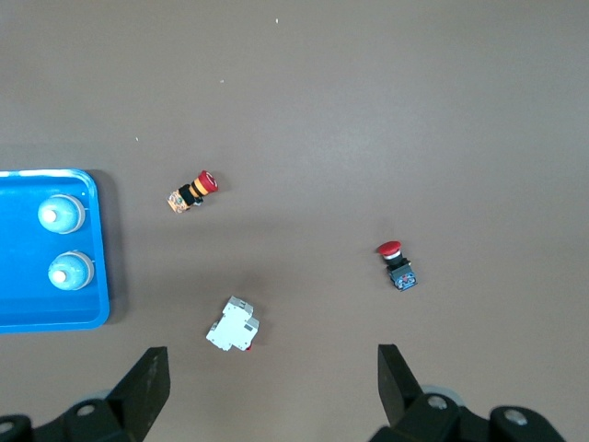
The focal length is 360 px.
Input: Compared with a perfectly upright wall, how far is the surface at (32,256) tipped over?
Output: 90 degrees.
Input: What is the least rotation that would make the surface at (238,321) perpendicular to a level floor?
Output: 84 degrees.
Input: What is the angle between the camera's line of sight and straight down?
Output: 7 degrees.
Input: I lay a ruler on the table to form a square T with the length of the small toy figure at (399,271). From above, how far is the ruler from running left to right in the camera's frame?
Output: 24 degrees.
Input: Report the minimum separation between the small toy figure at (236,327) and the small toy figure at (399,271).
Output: 22.6 cm.
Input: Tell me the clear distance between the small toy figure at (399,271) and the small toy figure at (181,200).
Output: 27.7 cm.
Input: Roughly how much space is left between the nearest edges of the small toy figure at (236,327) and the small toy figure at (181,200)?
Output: 15.9 cm.
